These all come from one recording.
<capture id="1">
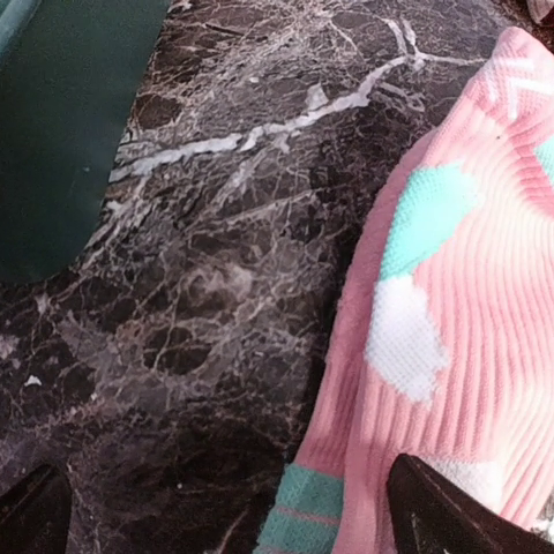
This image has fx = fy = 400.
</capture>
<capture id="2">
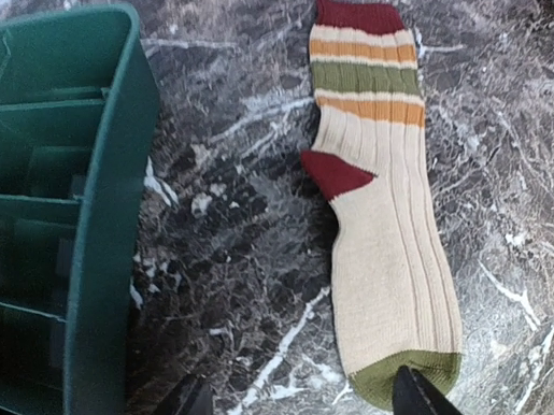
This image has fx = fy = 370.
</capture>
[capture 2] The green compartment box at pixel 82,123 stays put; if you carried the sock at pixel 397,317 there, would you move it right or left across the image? Left
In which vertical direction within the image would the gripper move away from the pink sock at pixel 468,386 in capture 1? Down
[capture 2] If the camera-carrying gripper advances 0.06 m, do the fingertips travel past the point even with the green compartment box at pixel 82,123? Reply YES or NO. NO
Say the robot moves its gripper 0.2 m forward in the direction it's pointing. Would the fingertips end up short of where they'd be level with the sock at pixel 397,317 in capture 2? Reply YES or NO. NO
